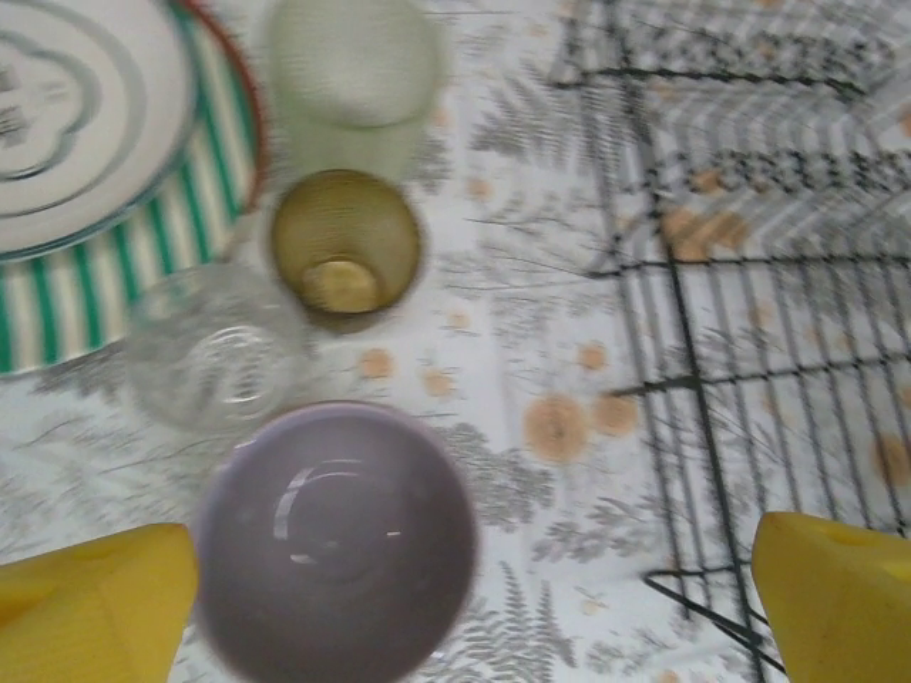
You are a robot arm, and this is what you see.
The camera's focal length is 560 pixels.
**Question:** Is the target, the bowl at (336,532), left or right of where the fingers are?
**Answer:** Left.

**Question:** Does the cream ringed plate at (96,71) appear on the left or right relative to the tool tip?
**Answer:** Left.

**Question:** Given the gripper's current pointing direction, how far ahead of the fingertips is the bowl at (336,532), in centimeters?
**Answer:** 12.8cm.

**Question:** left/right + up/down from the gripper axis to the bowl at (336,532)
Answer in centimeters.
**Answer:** Left by 6.1cm and down by 12.5cm.

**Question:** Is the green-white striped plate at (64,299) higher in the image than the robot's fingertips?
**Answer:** Yes.

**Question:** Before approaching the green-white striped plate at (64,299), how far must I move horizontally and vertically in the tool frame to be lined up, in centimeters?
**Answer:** Left by 20.1cm and down by 2.9cm.

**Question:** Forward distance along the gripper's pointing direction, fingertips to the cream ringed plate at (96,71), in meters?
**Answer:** 0.266m.

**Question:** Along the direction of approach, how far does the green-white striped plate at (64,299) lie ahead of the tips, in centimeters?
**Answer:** 18.7cm.

